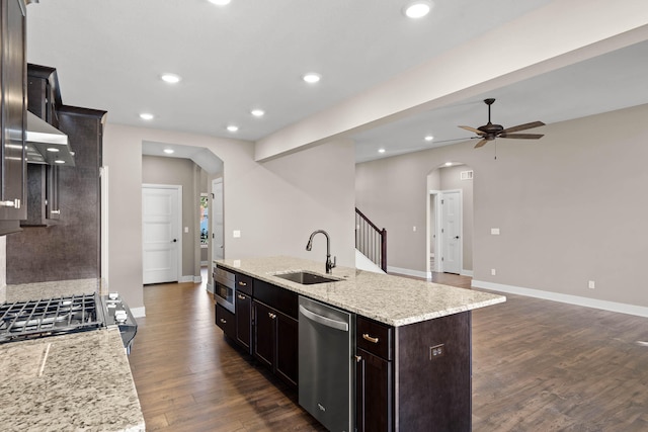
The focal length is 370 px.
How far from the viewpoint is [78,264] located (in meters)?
3.05

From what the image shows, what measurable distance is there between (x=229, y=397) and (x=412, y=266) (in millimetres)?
6390

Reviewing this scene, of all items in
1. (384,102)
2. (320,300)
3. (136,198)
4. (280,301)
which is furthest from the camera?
(136,198)

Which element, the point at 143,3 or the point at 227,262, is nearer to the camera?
the point at 143,3

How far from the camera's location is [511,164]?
653cm

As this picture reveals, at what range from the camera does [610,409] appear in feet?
8.61

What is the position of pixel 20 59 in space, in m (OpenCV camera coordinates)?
(-1.04, -0.54, 1.27)

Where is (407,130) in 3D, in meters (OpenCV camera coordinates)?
(1.42, -1.46, 6.25)

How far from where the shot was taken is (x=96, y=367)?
4.02 ft

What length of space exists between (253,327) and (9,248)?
1980 mm

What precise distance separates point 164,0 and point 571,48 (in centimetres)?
244

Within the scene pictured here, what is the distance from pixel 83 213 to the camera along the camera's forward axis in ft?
10.1

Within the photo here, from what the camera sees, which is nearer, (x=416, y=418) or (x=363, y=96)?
(x=416, y=418)

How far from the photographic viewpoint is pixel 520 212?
6.41m

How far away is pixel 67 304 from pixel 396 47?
2.74 m

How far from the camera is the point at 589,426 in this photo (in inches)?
94.8

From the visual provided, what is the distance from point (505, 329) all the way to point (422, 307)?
3.05 m

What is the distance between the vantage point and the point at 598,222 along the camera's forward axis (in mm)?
5438

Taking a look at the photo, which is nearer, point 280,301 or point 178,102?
point 280,301

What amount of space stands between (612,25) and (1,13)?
8.84 feet

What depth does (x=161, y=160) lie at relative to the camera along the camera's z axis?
7.57m

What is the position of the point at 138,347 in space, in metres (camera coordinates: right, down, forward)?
(-1.97, 1.39, 3.89)

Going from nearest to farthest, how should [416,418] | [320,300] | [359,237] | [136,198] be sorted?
[416,418], [320,300], [136,198], [359,237]
